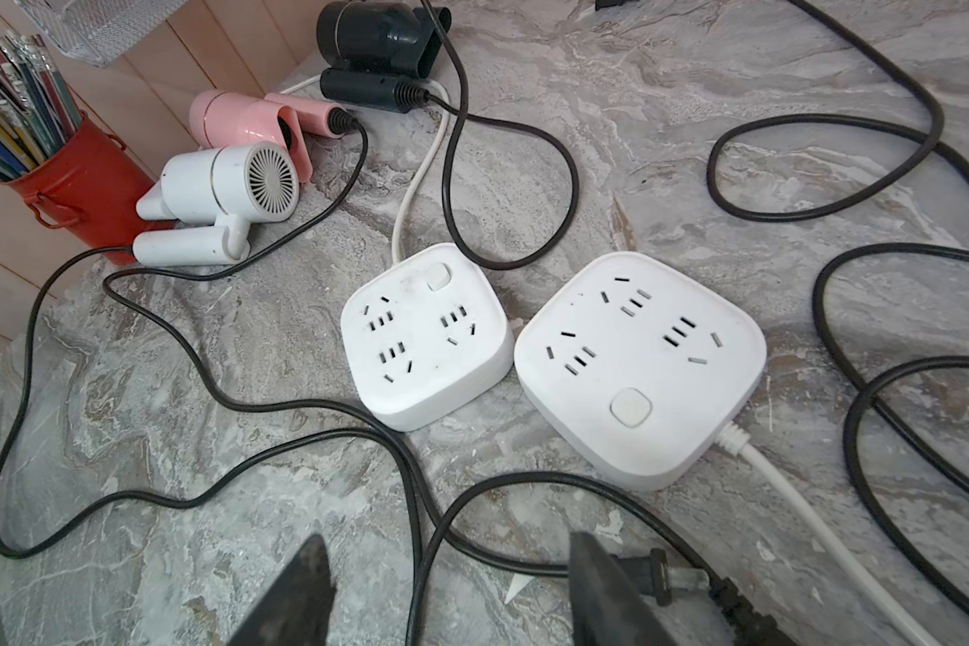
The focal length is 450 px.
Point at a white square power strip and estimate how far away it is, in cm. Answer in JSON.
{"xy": [640, 358], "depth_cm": 21.9}
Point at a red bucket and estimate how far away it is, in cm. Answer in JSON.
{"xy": [83, 190], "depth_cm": 41.9}
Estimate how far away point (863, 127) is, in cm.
28.1
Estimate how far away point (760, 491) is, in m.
0.201
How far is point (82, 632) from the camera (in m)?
0.271
